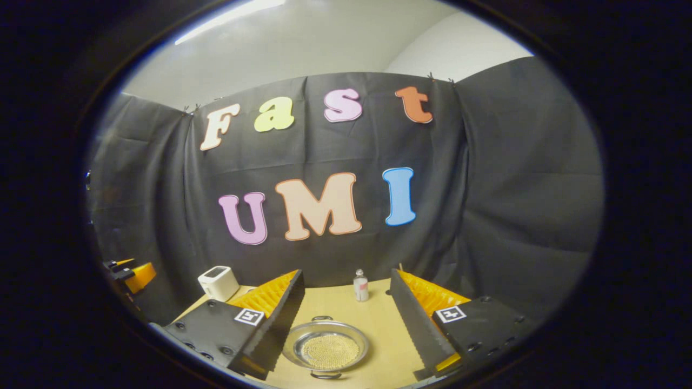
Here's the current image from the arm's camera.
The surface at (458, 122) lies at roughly 78.6cm from the camera.
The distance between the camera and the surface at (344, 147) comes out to 80.6cm.
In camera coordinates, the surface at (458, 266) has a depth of 81.3cm.
